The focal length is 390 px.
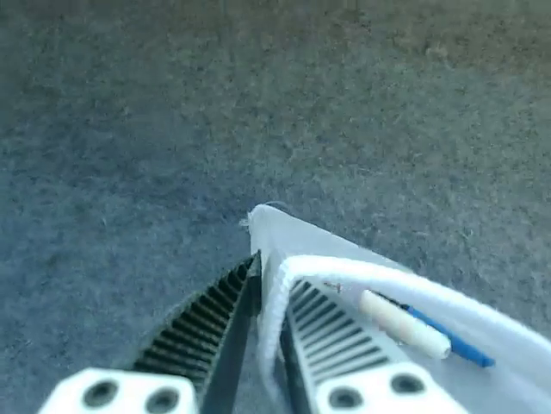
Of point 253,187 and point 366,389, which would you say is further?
point 253,187

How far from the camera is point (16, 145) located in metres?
0.362

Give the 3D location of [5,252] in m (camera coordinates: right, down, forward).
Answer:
(-0.231, 0.036, 0.332)

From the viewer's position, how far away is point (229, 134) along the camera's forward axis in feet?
1.230

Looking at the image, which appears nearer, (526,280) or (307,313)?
(307,313)

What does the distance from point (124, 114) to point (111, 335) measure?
0.203m

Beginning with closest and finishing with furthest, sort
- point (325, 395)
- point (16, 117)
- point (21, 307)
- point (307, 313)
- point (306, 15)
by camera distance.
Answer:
point (325, 395) < point (307, 313) < point (21, 307) < point (16, 117) < point (306, 15)

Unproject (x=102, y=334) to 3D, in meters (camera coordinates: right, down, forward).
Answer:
(-0.141, 0.101, 0.315)

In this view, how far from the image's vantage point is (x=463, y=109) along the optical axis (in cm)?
39.8

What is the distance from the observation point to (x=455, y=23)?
17.07 inches

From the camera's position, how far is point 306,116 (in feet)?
1.267

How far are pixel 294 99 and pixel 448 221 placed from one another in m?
0.188

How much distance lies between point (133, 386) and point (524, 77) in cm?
48.3

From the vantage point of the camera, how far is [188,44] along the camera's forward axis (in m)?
0.406

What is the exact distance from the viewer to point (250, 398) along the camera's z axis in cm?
30.6

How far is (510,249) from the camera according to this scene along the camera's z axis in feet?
1.162

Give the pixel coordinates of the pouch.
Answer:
(303, 239)

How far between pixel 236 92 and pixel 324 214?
152 mm
